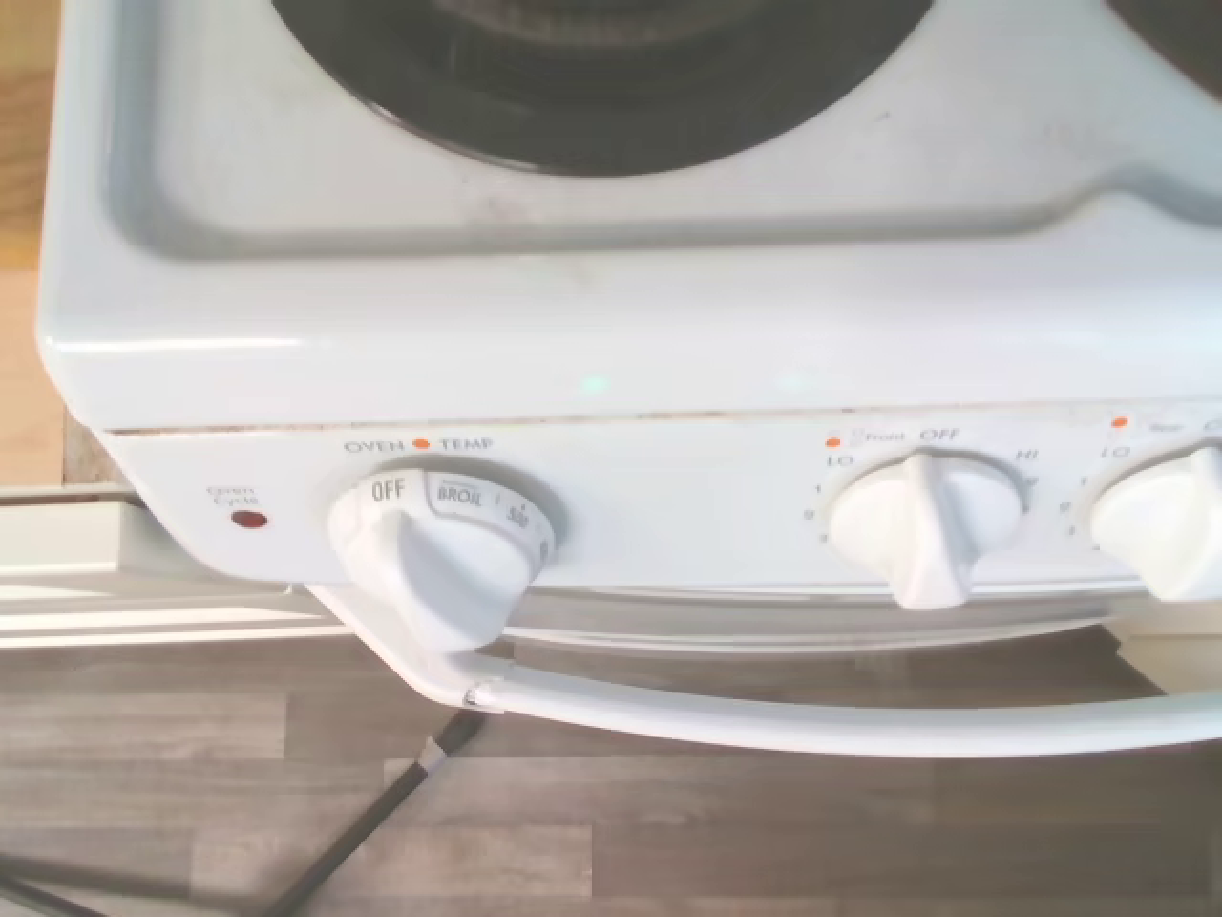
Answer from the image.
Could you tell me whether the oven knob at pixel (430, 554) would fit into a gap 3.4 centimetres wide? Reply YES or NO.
NO
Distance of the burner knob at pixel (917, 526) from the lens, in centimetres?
28.8 centimetres
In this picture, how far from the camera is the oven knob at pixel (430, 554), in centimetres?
29.0 centimetres
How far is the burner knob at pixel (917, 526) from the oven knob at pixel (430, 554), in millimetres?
123 millimetres
